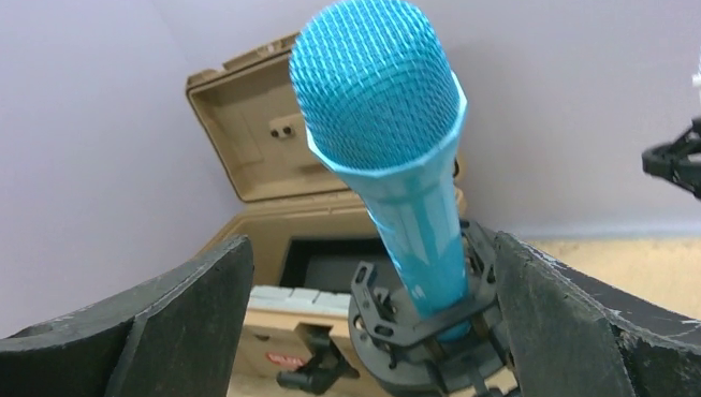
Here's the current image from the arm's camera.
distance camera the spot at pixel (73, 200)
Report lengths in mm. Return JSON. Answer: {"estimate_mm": 744}
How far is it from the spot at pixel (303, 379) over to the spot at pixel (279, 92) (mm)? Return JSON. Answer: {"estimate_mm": 428}
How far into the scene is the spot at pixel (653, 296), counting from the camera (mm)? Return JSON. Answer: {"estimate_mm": 538}
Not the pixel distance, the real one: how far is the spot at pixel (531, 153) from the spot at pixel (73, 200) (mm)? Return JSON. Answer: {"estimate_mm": 699}
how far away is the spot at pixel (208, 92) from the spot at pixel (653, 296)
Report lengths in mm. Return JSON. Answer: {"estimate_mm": 706}
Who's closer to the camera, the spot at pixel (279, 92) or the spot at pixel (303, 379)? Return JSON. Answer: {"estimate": "spot at pixel (303, 379)"}
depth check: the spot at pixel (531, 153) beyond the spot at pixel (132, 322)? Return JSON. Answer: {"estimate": true}
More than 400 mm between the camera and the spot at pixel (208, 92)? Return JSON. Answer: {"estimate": true}
